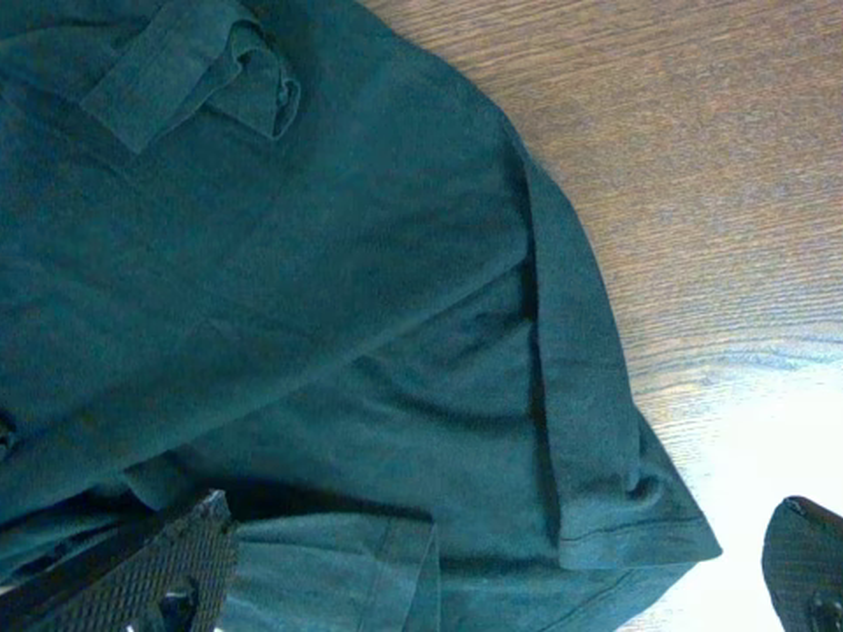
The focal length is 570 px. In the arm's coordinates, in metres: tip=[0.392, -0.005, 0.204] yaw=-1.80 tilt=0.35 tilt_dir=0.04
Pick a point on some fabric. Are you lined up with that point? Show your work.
Fabric: at (276, 304)
Spot straight below the gripper: (539, 345)
Gap right in the image ≈ -0.148 m
Gap up in the image ≈ 0.020 m
Image right, in the arm's axes = (cos(yaw), sin(yaw)) = (cos(-1.80), sin(-1.80)) = (-0.227, -0.974)
Image up, in the arm's axes = (-sin(yaw), cos(yaw)) = (0.974, -0.227)
Move = gap right × image right + gap up × image up = -0.148 × (-0.227, -0.974) + 0.020 × (0.974, -0.227) = (0.053, 0.140) m
New position = tip + move = (0.392, -0.005) + (0.053, 0.140) = (0.445, 0.135) m
Length of the move = √(0.053² + 0.140²) = 0.150 m
Lined up (within 0.02 m)? 0.150 ≥ 0.02, so no
